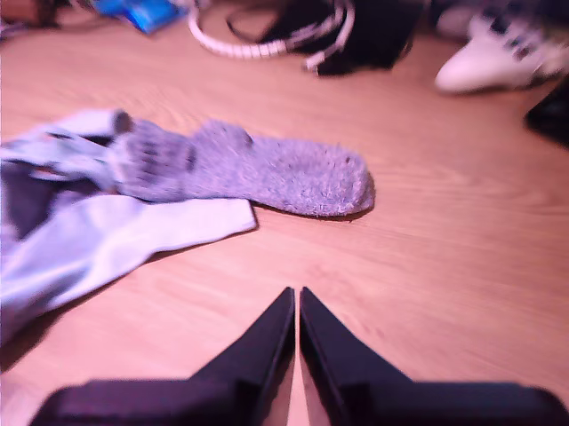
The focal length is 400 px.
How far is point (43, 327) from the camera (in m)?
0.299
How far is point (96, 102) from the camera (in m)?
0.473
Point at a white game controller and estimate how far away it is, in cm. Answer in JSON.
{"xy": [508, 53], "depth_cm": 41.2}
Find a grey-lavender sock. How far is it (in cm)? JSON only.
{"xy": [307, 177], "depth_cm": 36.1}
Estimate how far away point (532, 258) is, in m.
0.309
